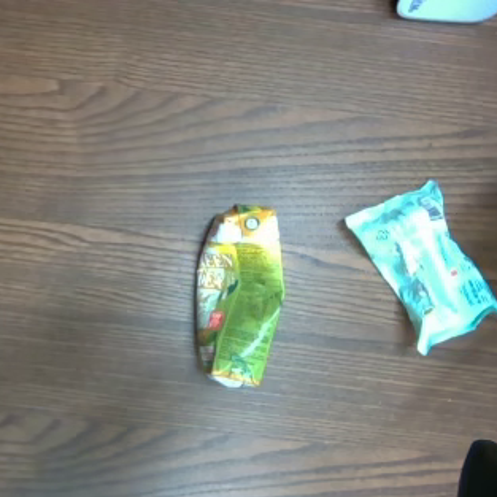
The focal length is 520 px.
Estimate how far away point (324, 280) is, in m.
0.438
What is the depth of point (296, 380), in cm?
43.4
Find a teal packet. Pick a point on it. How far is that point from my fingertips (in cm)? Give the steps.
Where the fingertips would meet: pixel (174, 470), depth ~ 9.5 cm
Teal packet: pixel (429, 272), depth ~ 42.4 cm
Ahead = object depth - fingertip depth = 42.4 - 9.5 = 32.9 cm
Right of the fingertips ~ 20.7 cm
Down from the fingertips ~ -4.6 cm
Straight-line distance = sqrt(ahead**2 + right**2 + down**2) = sqrt(32.9**2 + 20.7**2 + (-4.6)**2) = 39.1 cm
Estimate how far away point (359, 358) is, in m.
0.436
